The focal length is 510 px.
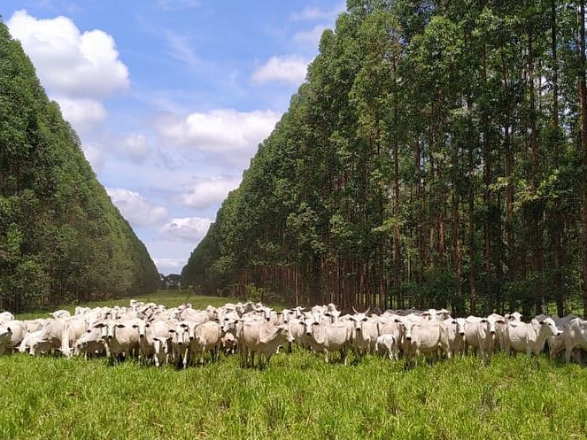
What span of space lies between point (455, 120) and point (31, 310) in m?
42.2

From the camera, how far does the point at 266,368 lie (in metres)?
12.4

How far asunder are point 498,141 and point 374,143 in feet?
29.8

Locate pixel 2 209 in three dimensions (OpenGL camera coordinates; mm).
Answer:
(-19014, 629, -33354)

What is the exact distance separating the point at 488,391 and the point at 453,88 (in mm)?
15669

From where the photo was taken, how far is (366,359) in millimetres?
13580

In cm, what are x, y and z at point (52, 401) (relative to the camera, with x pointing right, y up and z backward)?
(-410, -310, -846)

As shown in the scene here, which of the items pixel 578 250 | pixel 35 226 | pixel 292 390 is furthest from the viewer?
pixel 35 226

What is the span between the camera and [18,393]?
901 centimetres

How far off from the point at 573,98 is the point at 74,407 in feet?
70.9

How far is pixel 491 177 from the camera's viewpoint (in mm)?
25948

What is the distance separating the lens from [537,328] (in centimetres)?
1439

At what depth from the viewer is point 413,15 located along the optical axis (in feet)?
84.6

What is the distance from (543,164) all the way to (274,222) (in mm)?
35088

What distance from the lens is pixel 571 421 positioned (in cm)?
793

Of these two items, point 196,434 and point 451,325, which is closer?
point 196,434

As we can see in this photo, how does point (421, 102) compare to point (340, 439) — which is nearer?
point (340, 439)

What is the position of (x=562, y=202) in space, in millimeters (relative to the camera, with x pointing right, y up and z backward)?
(10530, 643, -20284)

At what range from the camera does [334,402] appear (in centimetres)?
884

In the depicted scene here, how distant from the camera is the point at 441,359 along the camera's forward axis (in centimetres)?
1427

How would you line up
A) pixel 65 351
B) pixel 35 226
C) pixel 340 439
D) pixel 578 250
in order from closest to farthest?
pixel 340 439 < pixel 65 351 < pixel 578 250 < pixel 35 226

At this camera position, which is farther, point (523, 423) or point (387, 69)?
point (387, 69)

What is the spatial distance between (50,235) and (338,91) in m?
28.6
